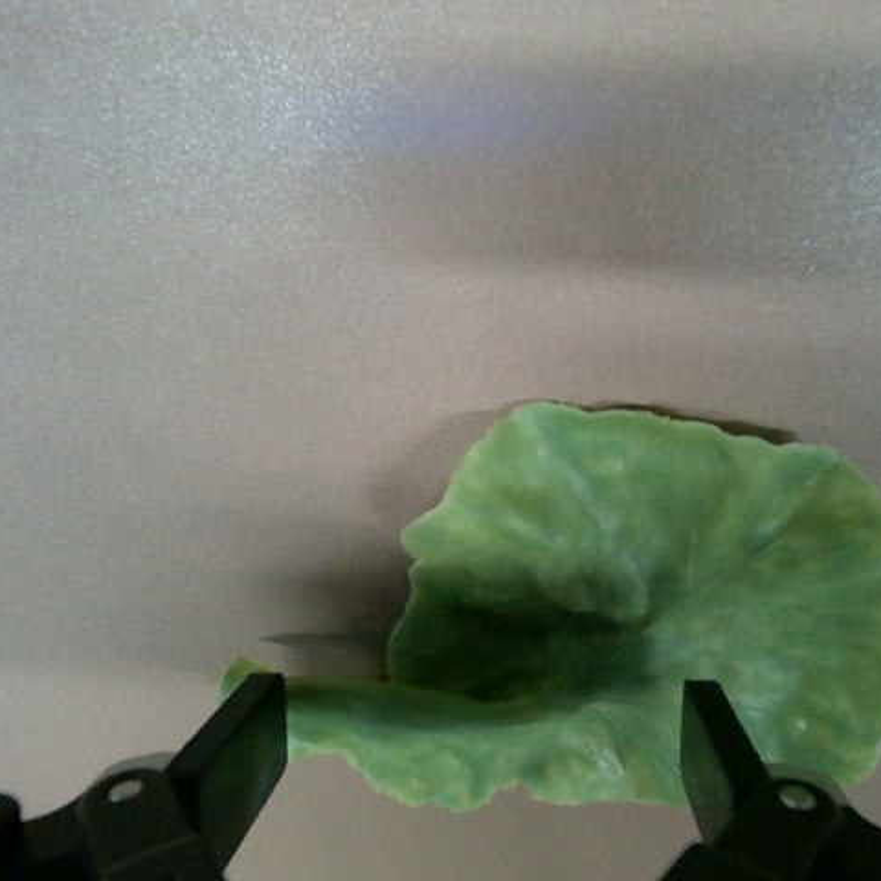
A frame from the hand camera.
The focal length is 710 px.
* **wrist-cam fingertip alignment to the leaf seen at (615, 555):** 3 cm right, 4 cm up
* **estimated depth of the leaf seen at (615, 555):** 15 cm
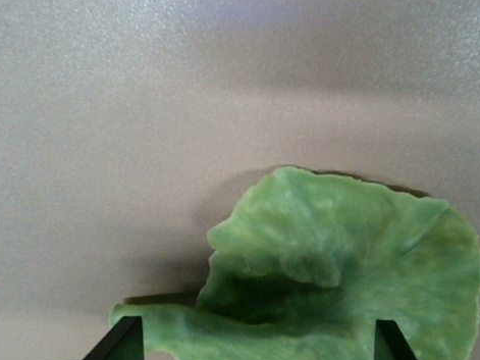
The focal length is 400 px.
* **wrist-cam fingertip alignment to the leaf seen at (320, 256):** 2 cm right, 4 cm up
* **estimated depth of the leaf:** 15 cm
